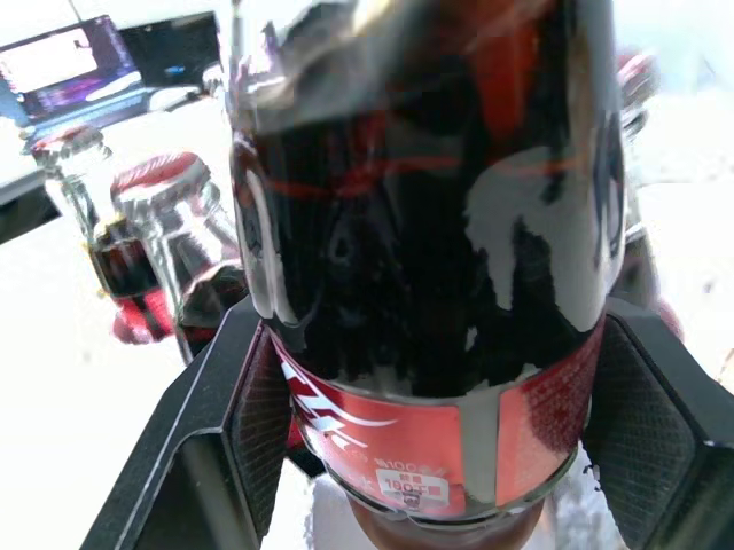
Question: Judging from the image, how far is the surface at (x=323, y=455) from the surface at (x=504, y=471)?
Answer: 0.027m.

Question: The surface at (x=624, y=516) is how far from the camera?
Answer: 0.067m.

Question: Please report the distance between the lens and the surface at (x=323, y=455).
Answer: 0.072m.

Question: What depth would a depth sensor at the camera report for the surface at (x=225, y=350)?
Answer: 0.069m.

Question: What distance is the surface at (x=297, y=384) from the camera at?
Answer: 0.065m.

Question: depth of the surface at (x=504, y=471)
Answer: 0.063m.

